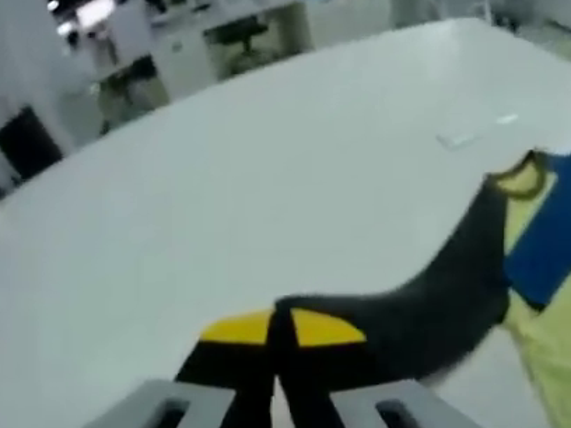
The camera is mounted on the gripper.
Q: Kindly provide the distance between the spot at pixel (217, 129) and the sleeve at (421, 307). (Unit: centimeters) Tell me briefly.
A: roughly 56.4cm
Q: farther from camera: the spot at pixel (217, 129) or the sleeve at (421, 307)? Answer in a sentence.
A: The spot at pixel (217, 129), it's more distant.
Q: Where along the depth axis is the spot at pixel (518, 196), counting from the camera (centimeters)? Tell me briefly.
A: Looks like 34.3cm.
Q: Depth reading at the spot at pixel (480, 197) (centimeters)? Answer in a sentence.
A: I'd say 36.4cm.
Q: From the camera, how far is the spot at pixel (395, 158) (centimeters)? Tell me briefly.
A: Close to 46.3cm.
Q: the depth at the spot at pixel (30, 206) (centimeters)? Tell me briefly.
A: Approximately 68.9cm.
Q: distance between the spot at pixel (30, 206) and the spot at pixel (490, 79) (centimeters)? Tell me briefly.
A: 137.4cm
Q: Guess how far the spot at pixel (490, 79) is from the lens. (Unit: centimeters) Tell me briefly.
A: Looks like 55.8cm.
